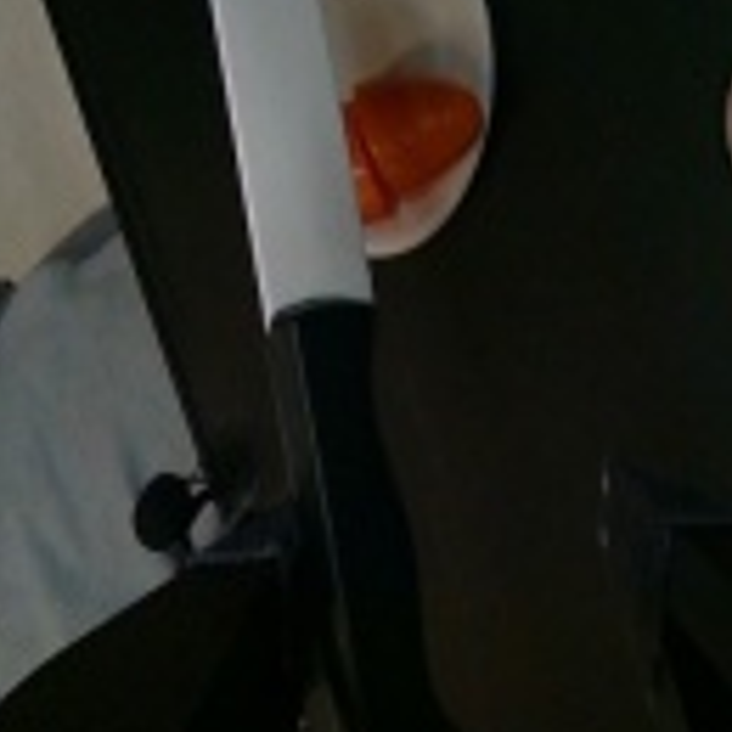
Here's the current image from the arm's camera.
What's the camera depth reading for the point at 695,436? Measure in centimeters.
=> Around 31.1 cm
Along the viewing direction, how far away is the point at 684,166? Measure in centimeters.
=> Around 30.3 cm
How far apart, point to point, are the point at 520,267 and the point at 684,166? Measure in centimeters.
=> Around 6.7 cm
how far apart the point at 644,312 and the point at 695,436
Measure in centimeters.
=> Around 3.8 cm
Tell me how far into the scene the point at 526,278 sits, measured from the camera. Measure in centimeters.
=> Around 33.8 cm
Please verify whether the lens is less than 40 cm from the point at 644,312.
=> Yes
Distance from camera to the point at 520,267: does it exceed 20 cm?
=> Yes
